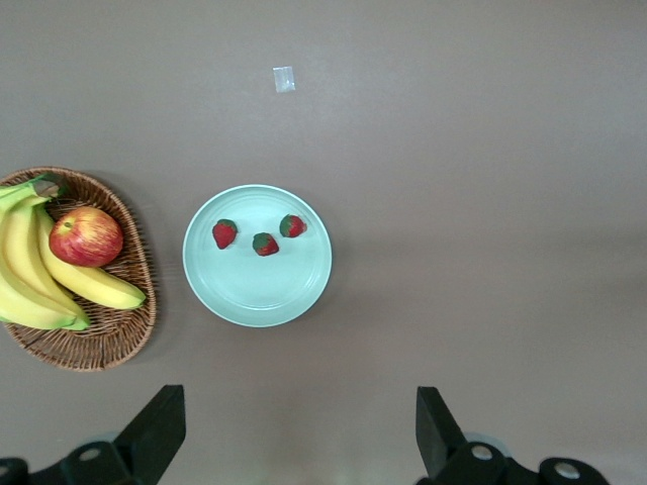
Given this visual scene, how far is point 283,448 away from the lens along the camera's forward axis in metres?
0.617

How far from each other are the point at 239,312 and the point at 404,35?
431 mm

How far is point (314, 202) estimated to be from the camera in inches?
21.24

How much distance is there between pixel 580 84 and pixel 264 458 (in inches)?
28.15

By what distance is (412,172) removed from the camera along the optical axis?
0.536 m

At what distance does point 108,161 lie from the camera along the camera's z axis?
51.4 cm

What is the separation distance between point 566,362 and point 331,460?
1.319 feet

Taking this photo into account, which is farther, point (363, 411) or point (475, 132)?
point (363, 411)

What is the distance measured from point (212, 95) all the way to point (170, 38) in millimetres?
84

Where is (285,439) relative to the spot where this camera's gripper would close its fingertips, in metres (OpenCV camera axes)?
(-0.054, 0.240, 0.450)

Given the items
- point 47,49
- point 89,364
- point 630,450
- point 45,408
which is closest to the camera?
point 47,49

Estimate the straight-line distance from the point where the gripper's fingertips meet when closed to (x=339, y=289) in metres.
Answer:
0.404

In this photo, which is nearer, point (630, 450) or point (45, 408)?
point (45, 408)

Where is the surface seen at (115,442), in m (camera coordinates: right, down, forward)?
(-0.063, 0.058, 0.116)

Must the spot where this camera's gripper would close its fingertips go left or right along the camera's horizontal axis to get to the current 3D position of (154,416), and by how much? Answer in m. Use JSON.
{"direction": "left", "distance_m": 0.045}

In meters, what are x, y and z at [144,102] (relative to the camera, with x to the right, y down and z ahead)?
(-0.235, -0.186, 0.501)

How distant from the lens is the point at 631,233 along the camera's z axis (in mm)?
568

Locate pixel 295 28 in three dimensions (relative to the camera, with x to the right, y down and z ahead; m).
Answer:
(-0.039, -0.275, 0.491)

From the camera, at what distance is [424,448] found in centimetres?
13.7

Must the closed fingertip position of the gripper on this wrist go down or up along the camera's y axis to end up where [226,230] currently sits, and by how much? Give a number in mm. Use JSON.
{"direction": "up", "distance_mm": 83}

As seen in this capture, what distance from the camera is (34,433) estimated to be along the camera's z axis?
59.3cm

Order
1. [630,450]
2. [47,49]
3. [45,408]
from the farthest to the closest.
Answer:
1. [630,450]
2. [45,408]
3. [47,49]

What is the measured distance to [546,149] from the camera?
0.537 meters

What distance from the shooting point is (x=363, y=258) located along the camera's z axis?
22.00 inches

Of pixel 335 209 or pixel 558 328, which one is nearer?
pixel 335 209

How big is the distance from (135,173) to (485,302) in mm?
526
